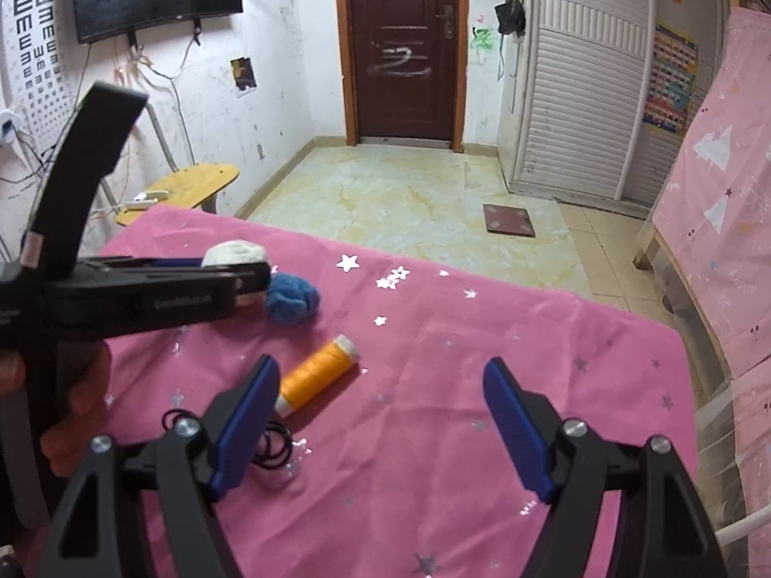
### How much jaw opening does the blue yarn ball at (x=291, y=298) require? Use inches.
1.3 in

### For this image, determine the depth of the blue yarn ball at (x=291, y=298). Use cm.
19.3 cm

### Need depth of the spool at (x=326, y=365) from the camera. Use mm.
171 mm

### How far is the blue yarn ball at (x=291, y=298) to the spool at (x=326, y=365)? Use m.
0.048 m

